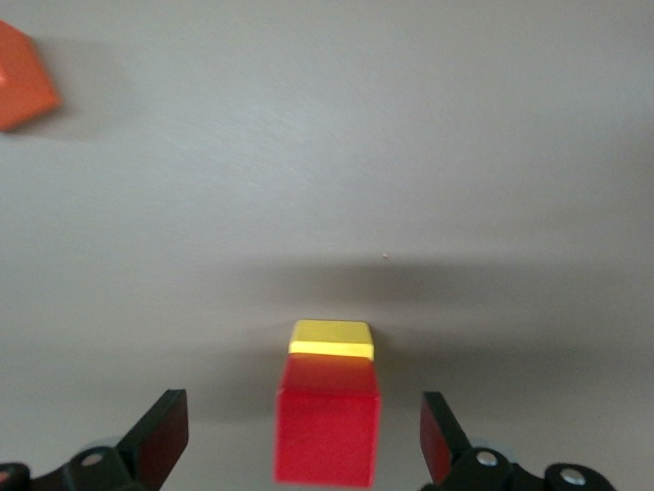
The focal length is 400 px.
Q: What is the vertical displacement of the crimson red block located at (327, 431) from the gripper axis in the gripper frame? Measure in cm.
A: The TCP, moving up or down in the tool frame to center on the crimson red block located at (327, 431), needs to go 3.0 centimetres down.
Q: How far left or right of the fingertips is the crimson red block located at (327, 431)? Measure in cm.
A: To line the gripper up with the crimson red block located at (327, 431), it needs to move 0.9 centimetres right.
Q: What distance is the yellow block located at (332, 341) from the robot's fingertips? Measure in cm.
A: The yellow block located at (332, 341) lies roughly 8.3 centimetres from the fingertips.
Q: Tell me the along-axis distance from the gripper's tips to the crimson red block located at (327, 431). Measure in cm.
A: The approach depth from the fingertips to the crimson red block located at (327, 431) is about 2.8 centimetres.
